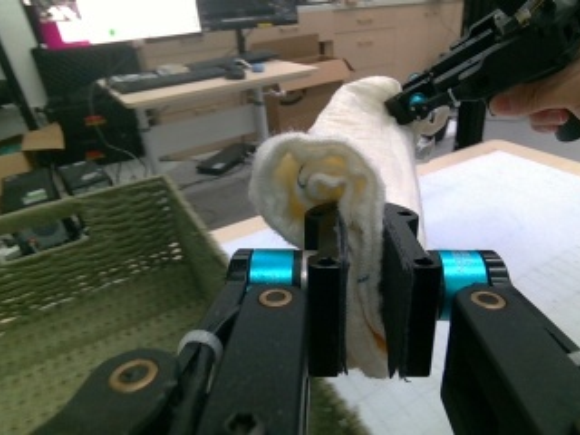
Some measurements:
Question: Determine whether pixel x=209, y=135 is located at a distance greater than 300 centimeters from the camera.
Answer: No.

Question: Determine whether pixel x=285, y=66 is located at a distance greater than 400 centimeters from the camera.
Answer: No.

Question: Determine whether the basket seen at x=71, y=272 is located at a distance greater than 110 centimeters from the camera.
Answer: No.

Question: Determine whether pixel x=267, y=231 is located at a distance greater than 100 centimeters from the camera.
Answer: No.

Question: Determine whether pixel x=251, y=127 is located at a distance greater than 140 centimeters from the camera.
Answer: Yes.

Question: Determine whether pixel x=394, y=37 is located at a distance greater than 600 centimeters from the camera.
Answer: No.

